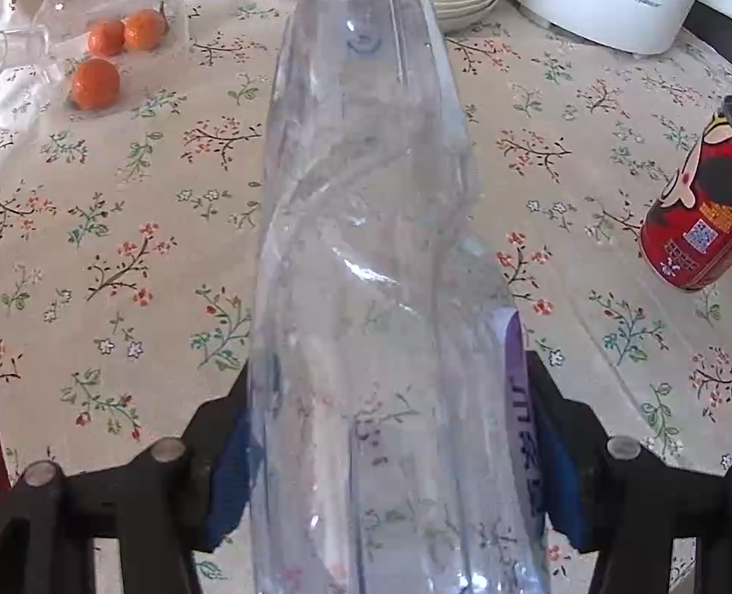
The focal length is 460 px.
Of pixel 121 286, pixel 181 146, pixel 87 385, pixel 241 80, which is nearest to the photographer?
pixel 87 385

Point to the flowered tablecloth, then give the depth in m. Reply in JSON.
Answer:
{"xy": [158, 237], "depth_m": 0.247}

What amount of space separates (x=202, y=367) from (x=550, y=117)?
290 millimetres

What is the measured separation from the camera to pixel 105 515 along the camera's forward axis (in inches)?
2.71

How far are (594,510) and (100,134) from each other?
354mm

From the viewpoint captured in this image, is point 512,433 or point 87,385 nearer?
point 512,433

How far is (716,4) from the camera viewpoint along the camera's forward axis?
318 mm

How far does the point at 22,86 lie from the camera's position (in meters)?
0.30

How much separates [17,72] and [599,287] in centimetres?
52.3

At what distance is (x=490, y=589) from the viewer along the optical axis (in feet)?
0.23

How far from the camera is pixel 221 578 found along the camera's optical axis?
0.17 metres

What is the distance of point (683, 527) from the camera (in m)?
0.06

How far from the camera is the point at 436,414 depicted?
0.284 feet

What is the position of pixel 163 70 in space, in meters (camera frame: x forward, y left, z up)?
(0.322, 0.172, 0.182)

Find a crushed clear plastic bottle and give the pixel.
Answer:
[368,252]

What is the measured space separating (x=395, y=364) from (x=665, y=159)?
0.33 meters

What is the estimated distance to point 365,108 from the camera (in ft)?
0.41

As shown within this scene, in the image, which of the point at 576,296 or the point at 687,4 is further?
the point at 687,4

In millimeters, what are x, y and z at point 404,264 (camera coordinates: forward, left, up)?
(101, -9, 7)

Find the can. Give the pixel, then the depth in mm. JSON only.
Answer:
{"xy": [704, 214], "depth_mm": 150}
